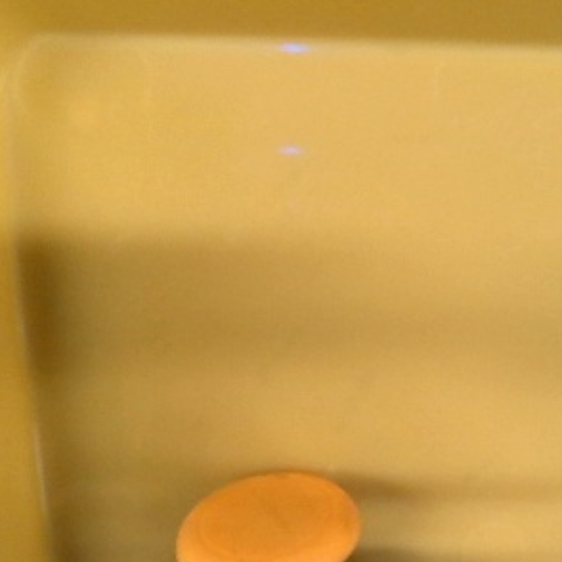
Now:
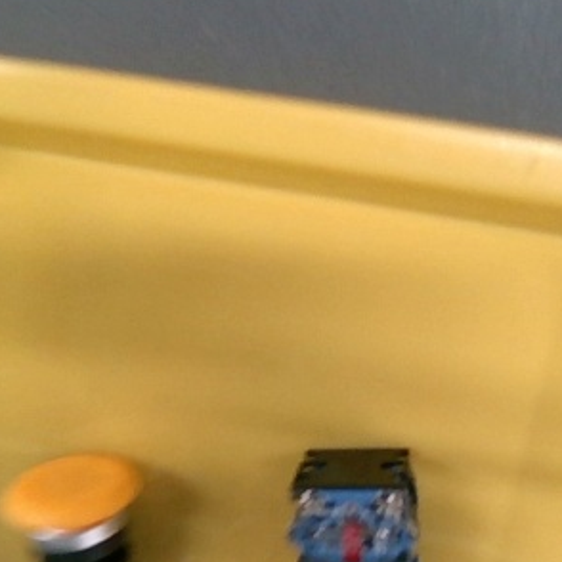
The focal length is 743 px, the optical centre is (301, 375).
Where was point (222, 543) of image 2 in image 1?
out of view
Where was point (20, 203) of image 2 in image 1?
[132, 123]
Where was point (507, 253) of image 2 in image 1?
out of view
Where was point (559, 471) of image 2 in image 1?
out of view
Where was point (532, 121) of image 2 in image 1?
out of view
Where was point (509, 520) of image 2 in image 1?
out of view
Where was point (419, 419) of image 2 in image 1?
out of view
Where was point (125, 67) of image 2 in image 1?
out of view
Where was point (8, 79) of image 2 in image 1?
out of view
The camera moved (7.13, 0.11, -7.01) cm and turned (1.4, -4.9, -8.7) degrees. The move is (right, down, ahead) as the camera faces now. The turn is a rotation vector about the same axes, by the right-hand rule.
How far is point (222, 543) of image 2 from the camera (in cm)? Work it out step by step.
Same point in image 1: out of view, so can't triangulate
Depth ≈ 24.9 cm
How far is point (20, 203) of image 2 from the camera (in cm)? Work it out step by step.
Same point in image 1: (132, 123)
Lens distortion: small
With the camera's turn undone = (132, 123) rotated by (-1.4, 4.9, 8.7) degrees = (236, 129)
Parallax in x = 236 − 20 = 216 px
Pixels from centre = 236 − 301 = -65 px
Depth = (focal length × move right − pixels from centre × move ahead) ÷ parallax = (743 × 7.13 − (-65) × (-7.01)) ÷ 216 = (5297.59 − 455.65) ÷ 216 = 4841.94 ÷ 216 = 22.4 cm
